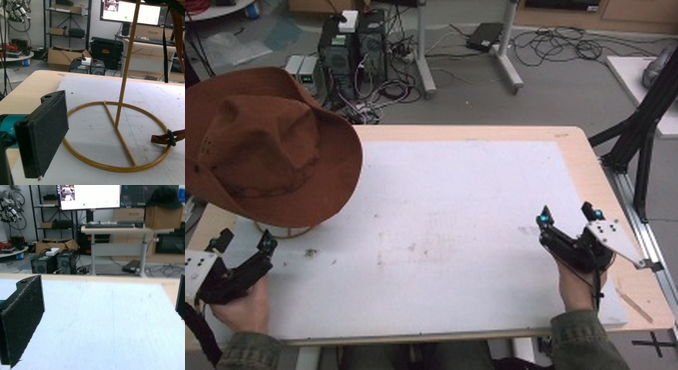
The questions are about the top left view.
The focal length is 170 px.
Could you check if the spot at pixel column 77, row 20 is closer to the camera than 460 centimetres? yes
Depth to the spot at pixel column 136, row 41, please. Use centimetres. 153.3 centimetres
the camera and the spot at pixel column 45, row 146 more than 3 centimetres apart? yes
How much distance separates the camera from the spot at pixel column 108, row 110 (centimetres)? 28.8 centimetres
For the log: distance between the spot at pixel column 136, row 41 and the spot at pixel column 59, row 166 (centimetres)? 153.2 centimetres
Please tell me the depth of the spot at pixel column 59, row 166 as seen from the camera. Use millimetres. 181 millimetres
